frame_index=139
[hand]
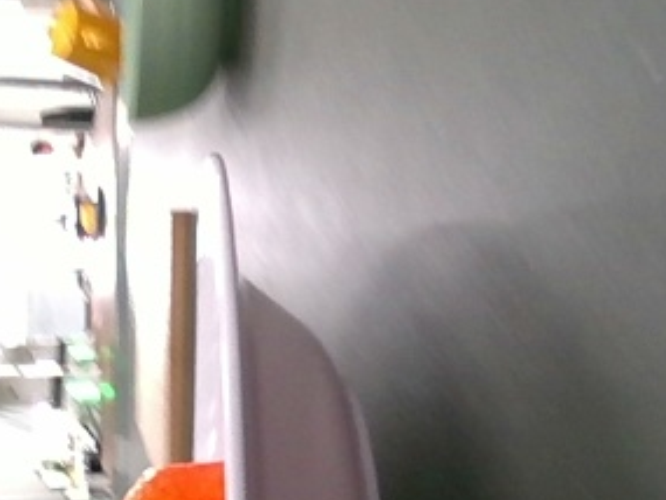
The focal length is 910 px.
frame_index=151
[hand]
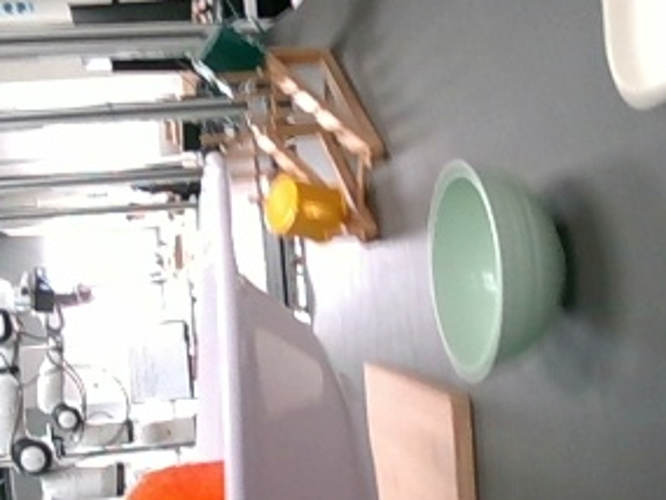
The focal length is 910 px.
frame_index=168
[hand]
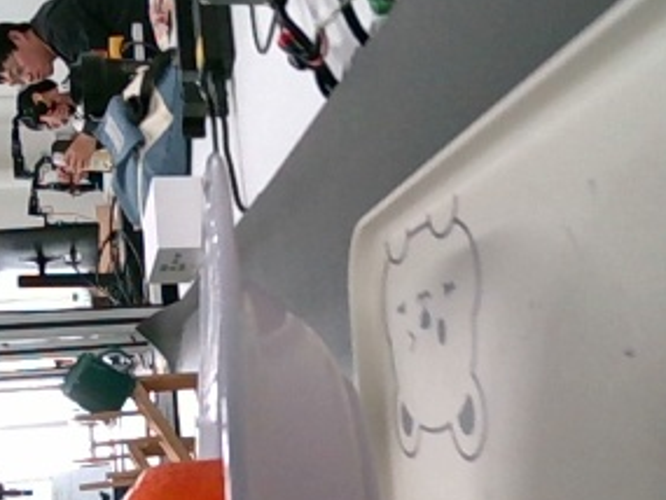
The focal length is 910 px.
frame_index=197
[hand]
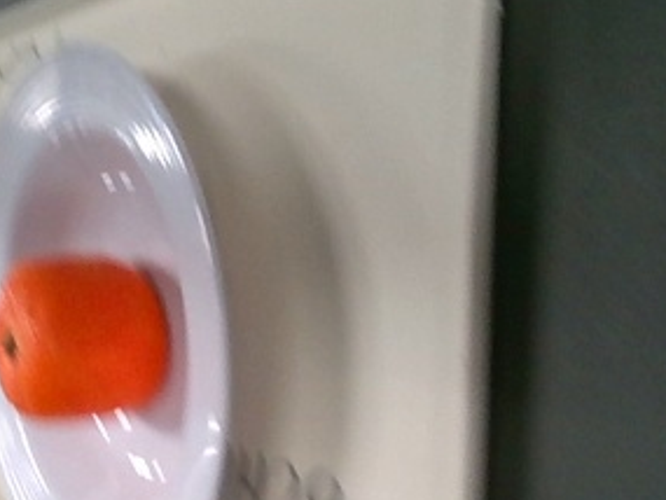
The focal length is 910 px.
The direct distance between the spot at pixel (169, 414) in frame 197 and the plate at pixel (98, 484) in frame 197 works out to 6.1 cm.
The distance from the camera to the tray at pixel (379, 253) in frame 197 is 27.0 cm.
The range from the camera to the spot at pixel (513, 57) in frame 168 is 30.4 cm.
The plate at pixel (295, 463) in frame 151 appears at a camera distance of 17.8 cm.
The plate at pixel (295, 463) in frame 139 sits 17.3 cm from the camera.
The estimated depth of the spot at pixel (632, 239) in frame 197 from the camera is 21.2 cm.
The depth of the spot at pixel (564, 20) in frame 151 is 54.8 cm.
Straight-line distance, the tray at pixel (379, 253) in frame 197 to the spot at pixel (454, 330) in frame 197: 3.6 cm.
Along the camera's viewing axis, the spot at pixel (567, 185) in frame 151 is 55.3 cm out.
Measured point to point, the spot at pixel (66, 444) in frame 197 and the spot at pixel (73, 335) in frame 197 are 11.3 cm apart.
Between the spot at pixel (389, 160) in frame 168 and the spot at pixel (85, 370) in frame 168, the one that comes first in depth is the spot at pixel (389, 160) in frame 168.
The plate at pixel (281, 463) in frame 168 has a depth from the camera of 17.3 cm.
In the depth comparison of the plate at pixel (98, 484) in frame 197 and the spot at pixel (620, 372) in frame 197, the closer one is the spot at pixel (620, 372) in frame 197.
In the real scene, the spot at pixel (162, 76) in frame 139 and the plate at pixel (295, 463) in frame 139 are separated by 36.9 cm, point to point.
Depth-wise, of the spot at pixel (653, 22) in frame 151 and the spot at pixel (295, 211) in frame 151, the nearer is the spot at pixel (653, 22) in frame 151.
